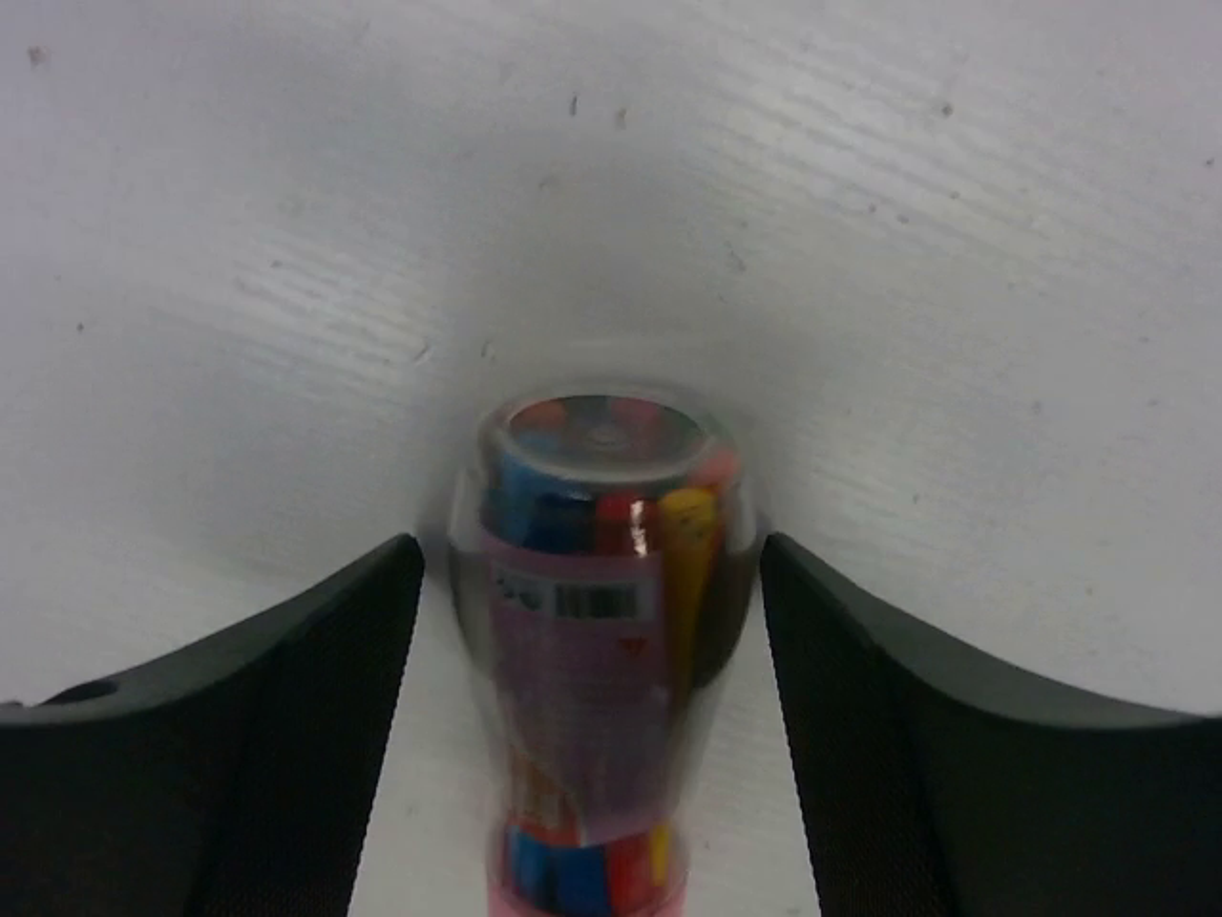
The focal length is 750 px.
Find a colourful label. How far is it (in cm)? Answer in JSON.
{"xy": [579, 625], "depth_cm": 12.3}
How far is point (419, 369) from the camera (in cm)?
13.9
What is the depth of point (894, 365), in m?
0.14
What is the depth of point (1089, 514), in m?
0.15
